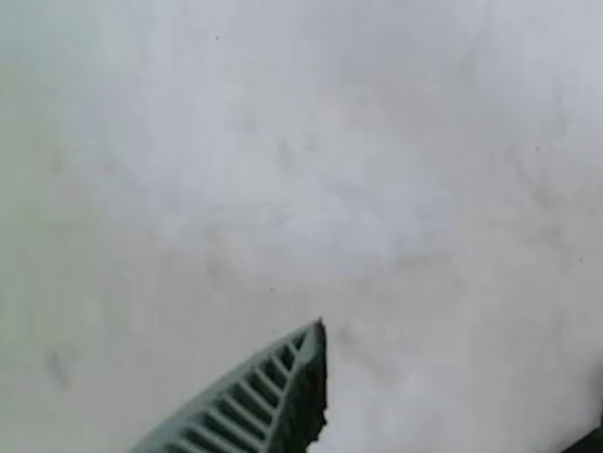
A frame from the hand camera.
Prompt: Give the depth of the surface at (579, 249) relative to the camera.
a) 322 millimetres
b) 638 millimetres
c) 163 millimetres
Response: c

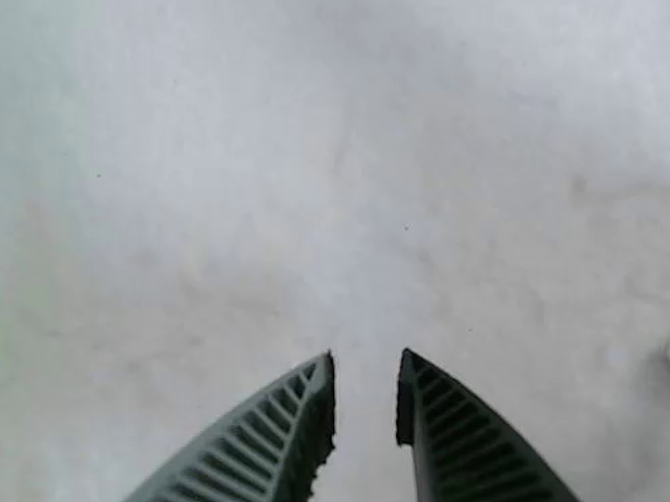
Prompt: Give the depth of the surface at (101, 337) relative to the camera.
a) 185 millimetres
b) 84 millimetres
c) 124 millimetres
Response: a

